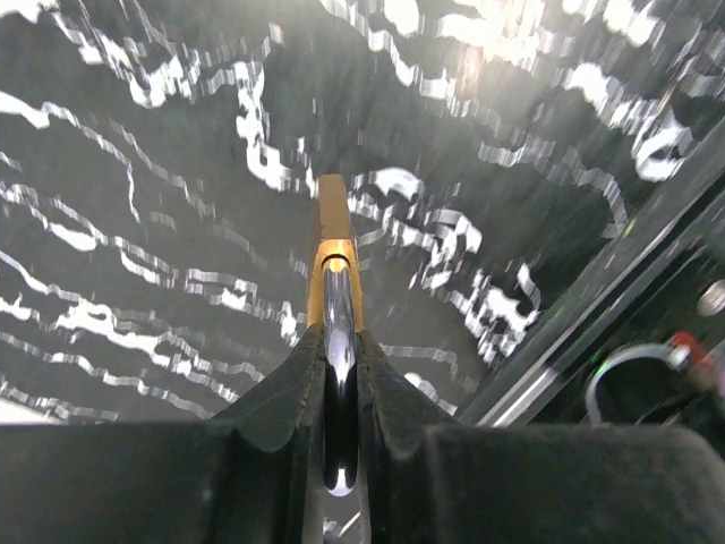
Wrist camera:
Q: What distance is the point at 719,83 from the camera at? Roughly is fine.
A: 11in
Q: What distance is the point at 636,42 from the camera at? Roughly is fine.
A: 10in
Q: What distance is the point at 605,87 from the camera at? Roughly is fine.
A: 11in
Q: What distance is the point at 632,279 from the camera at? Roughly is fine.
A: 13in
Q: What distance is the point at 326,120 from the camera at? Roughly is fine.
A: 11in
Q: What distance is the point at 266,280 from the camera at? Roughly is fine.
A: 12in
